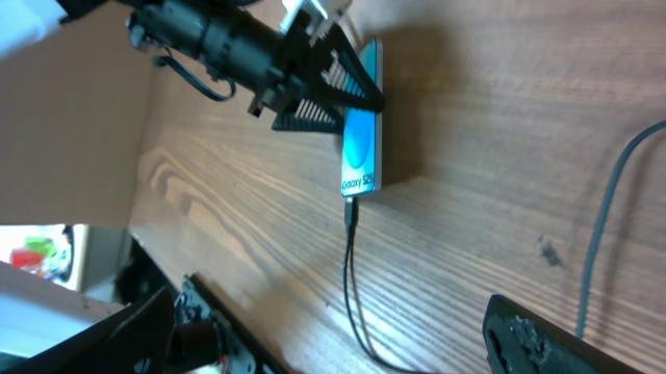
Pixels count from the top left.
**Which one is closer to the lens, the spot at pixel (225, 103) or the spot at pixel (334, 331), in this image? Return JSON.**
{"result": "spot at pixel (334, 331)"}

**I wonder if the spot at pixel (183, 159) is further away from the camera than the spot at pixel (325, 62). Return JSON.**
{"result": true}

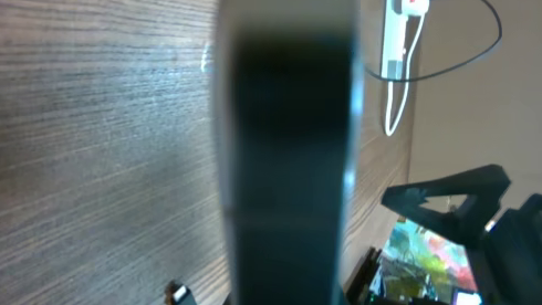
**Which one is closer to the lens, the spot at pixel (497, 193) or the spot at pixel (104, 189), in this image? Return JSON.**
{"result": "spot at pixel (104, 189)"}

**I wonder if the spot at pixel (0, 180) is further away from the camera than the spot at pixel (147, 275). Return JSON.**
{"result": false}

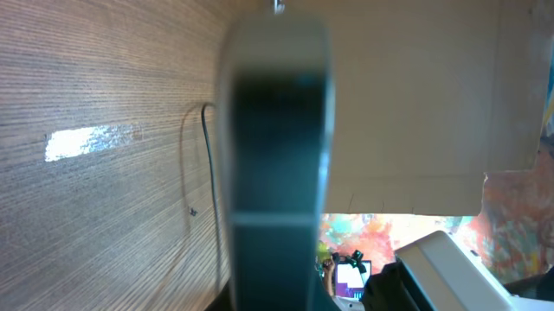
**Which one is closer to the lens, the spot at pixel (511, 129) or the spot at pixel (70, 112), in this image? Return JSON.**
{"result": "spot at pixel (70, 112)"}

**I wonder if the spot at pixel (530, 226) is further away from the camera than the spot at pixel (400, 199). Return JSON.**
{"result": true}

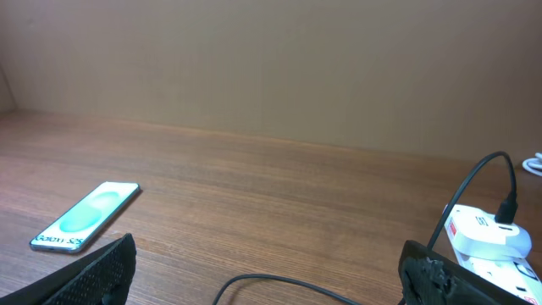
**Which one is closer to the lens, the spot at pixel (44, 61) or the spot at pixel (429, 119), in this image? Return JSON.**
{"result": "spot at pixel (429, 119)"}

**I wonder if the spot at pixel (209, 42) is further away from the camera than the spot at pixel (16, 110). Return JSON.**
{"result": false}

